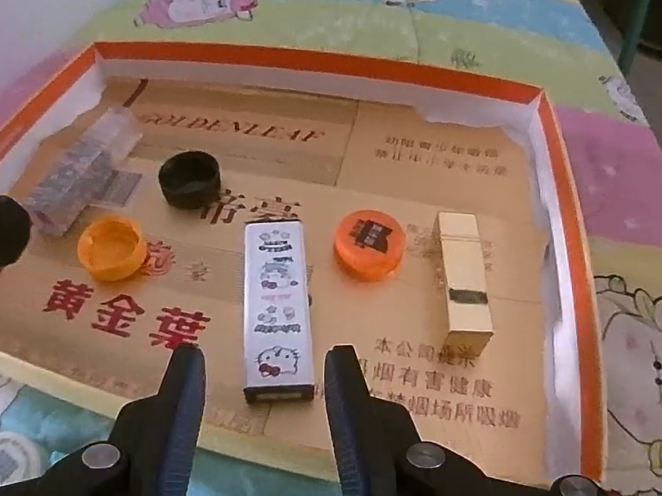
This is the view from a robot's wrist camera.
- If you had to point to where the orange-rimmed cardboard tray at pixel (569, 193) isn't, would you point left or right of centre?
(1) left
(2) right
- 1
- Which should a helper touch first if told to work through the objects from right to left in this photo, the orange lid at pixel (368, 246) or the black cap at pixel (190, 178)?
(1) the orange lid
(2) the black cap
- 1
- Which way does the open orange cap at pixel (112, 248) slide in the picture if it's pulled toward the white lid at pixel (6, 458), right or left?
(1) left
(2) right
- 1
- Which half of the picture (left or right) would you mask so that the black cap at pixel (190, 178) stays visible?
(1) right
(2) left
- 1
- Suppose two copies of the orange-rimmed cardboard tray at pixel (569, 193) slid sideways at the same speed in opposite directions. Which way, left or right, is the one that exits the photo last going?
(1) left
(2) right
- 1
